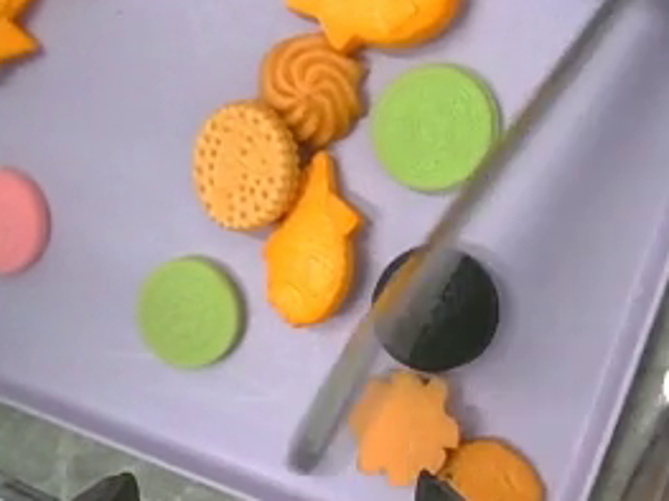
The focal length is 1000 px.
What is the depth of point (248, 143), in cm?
36.7
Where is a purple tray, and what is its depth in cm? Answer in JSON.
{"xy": [161, 39], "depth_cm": 39.1}
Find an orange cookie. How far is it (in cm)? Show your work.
Pixel: (245, 156)
Edges: (246, 102), (246, 227)
Size in the image = 227 - 102 = 125 px
Actual size: about 4.5 cm
Depth = focal length * actual size / size in the image = 1000 * 4.5 / 125 = 36.0 cm
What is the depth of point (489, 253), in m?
0.362
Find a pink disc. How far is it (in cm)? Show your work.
Pixel: (1, 212)
Edges: (2, 169), (2, 273)
Size in the image = 273 - 169 = 104 px
Actual size: about 4.4 cm
Depth = focal length * actual size / size in the image = 1000 * 4.4 / 104 = 42.3 cm
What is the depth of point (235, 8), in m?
0.379
